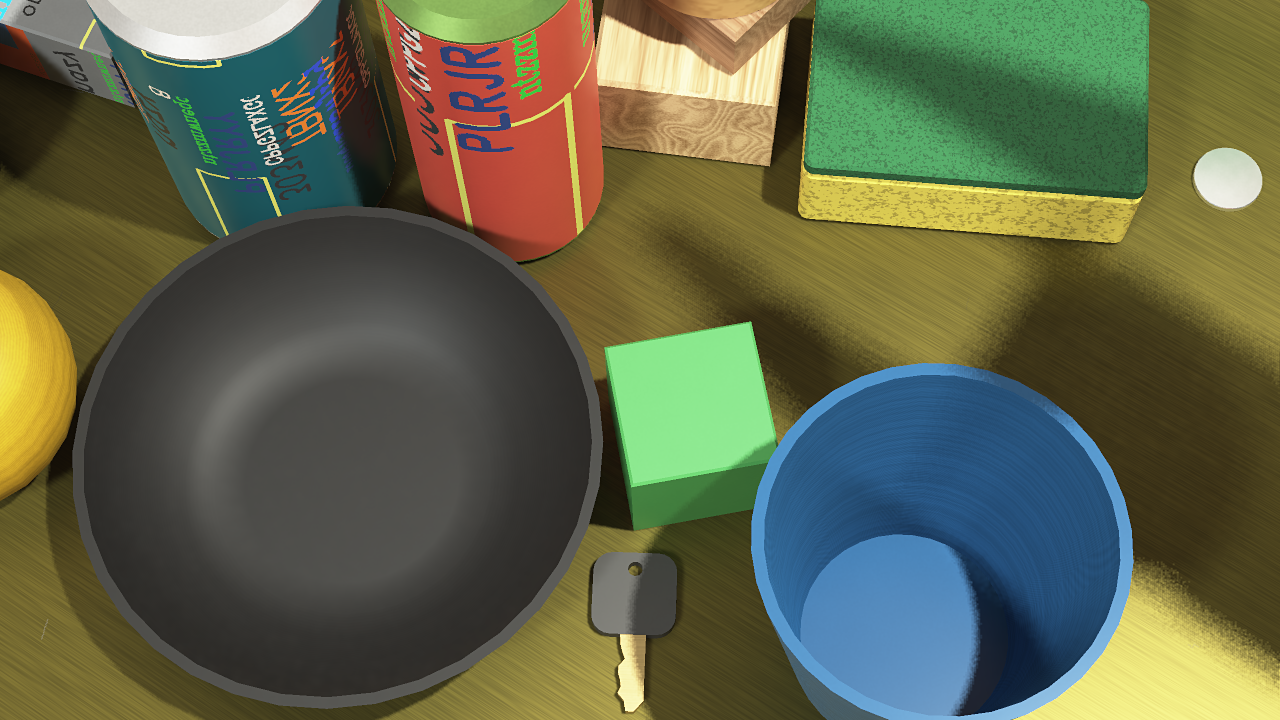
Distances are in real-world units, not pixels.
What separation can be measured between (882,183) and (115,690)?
0.829 feet

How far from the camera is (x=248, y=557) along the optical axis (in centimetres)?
59.1

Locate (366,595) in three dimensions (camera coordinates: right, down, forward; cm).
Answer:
(-7.5, 6.4, 58.7)

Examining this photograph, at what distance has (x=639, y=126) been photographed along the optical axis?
0.624 m

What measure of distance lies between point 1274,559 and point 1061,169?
0.401ft

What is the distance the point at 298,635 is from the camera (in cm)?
57.8

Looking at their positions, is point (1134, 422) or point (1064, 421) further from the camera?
point (1134, 422)

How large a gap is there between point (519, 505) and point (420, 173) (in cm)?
9.7

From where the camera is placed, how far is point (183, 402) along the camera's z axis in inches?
23.62

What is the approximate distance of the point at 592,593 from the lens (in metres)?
0.587

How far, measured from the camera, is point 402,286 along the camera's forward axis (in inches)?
23.95

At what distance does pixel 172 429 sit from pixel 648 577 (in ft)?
0.454

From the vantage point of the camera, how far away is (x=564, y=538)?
0.567 metres

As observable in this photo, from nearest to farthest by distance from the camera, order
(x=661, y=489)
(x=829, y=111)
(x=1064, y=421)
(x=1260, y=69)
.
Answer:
(x=1064, y=421) → (x=661, y=489) → (x=829, y=111) → (x=1260, y=69)

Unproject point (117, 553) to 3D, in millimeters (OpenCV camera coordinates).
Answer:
(-138, 51, 570)

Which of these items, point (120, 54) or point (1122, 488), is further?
point (1122, 488)

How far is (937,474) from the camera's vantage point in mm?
558

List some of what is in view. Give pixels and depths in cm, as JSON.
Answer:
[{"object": "coin", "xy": [1227, 179], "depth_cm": 63.1}, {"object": "cube", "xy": [690, 423], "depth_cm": 56.6}]
